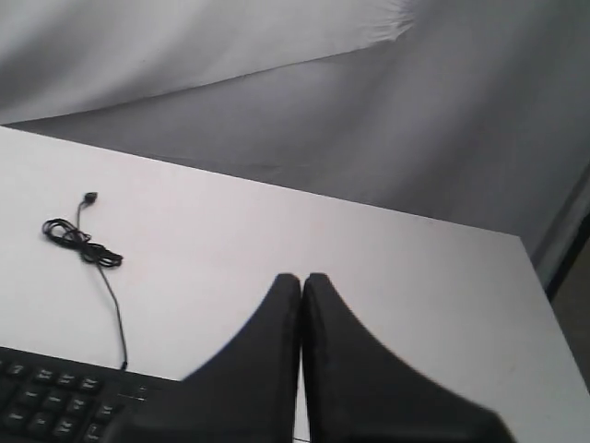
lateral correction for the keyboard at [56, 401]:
Left.
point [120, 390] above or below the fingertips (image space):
Below.
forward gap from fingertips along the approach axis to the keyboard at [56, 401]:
18.8 centimetres.
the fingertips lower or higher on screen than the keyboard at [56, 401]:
Higher.
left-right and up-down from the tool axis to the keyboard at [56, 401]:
Left by 18.9 centimetres / down by 20.2 centimetres.
